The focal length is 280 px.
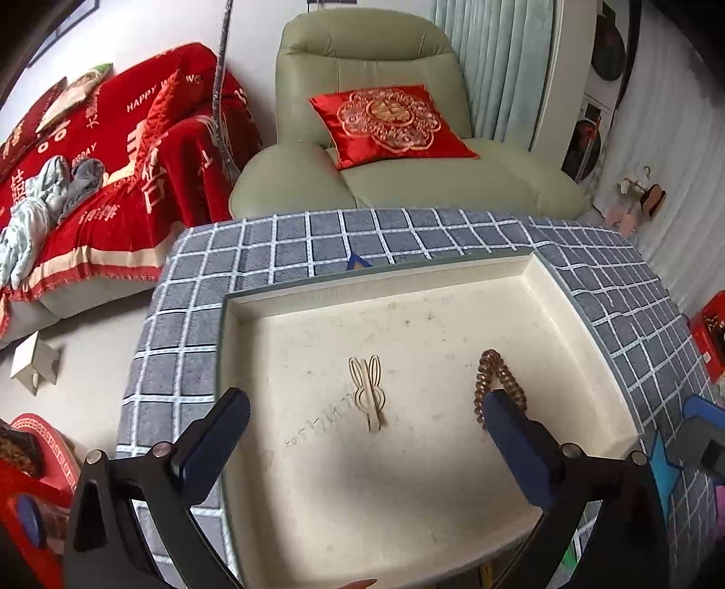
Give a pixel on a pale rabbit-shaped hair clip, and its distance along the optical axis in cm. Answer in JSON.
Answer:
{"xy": [369, 392], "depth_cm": 18.3}

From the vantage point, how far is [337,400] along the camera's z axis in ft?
0.59

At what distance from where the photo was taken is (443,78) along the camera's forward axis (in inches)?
31.80

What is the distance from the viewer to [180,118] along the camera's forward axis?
1.845 ft

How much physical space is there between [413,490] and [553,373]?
150mm

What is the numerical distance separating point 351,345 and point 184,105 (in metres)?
0.94

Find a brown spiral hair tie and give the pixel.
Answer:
(488, 374)

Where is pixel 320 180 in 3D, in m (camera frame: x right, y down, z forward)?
(-0.095, -0.269, 0.534)

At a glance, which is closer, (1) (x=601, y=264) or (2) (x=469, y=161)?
(1) (x=601, y=264)

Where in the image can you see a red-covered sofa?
(113, 172)

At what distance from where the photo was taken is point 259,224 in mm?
305

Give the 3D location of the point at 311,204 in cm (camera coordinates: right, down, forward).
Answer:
(-9.9, -19.2, 47.9)

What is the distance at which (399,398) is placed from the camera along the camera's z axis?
0.597ft

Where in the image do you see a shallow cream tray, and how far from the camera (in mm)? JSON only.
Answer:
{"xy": [453, 272], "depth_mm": 237}

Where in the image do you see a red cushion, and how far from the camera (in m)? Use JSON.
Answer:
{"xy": [390, 120], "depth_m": 0.660}

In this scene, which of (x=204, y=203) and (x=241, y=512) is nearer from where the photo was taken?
(x=241, y=512)

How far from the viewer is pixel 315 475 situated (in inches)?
5.79

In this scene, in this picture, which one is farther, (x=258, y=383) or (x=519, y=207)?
(x=519, y=207)

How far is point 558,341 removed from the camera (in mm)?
215

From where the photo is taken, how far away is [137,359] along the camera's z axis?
18.3 centimetres

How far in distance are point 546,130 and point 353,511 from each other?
52.54 inches

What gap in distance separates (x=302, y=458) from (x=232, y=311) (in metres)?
0.12
